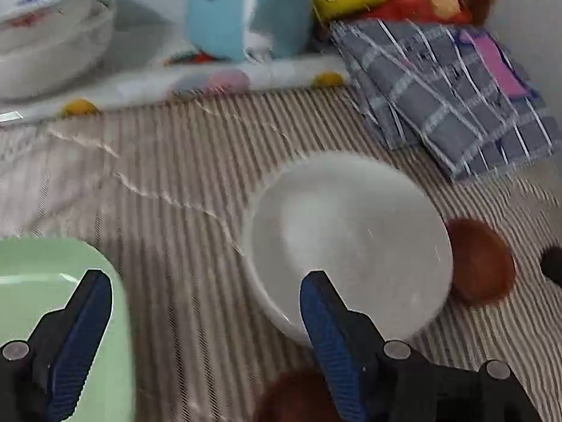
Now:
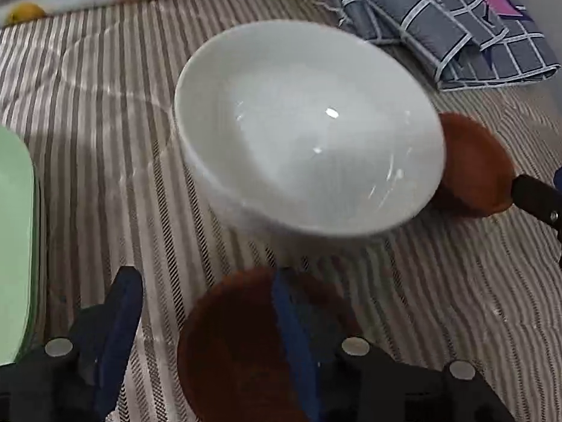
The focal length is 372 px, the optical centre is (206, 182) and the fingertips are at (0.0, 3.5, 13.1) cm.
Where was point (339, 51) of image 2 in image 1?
[373, 179]
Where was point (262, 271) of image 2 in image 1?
[310, 371]
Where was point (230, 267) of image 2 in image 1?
[281, 366]
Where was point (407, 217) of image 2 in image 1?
[423, 325]
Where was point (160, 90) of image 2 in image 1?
[214, 200]
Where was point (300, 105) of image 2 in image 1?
[340, 224]
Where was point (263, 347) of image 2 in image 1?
[317, 414]
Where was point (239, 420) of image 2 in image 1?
out of view
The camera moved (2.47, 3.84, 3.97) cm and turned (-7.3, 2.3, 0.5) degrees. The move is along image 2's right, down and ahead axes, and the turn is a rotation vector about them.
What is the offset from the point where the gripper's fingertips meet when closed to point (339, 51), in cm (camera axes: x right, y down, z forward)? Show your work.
Same point in image 1: (373, 179)
Lens distortion: too large to triangulate
Depth ≈ 18.0 cm
Right of the camera ≈ 7.1 cm
Down from the camera ≈ -7.0 cm
Offset = (right, down, depth) - fingertips = (7.1, -7.0, 18.0) - (0.0, 3.5, 13.1) = (7.1, -10.5, 4.9) cm
If I closed now, would that point be between the fingertips? no
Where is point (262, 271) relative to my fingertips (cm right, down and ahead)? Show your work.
Same point in image 1: (310, 371)
Lens distortion: too large to triangulate
Depth ≈ 14.1 cm
Right of the camera = (x - centre x) * depth / focal length = (262 - 206) * 14.1 / 372 = 2.1 cm
Down from the camera = (y - centre y) * depth / focal length = (271 - 182) * 14.1 / 372 = 3.4 cm
Offset = (right, down, depth) - fingertips = (2.1, 3.4, 14.1) - (0.0, 3.5, 13.1) = (2.1, -0.1, 1.0) cm
If I closed now, would that point be between the fingertips? maybe
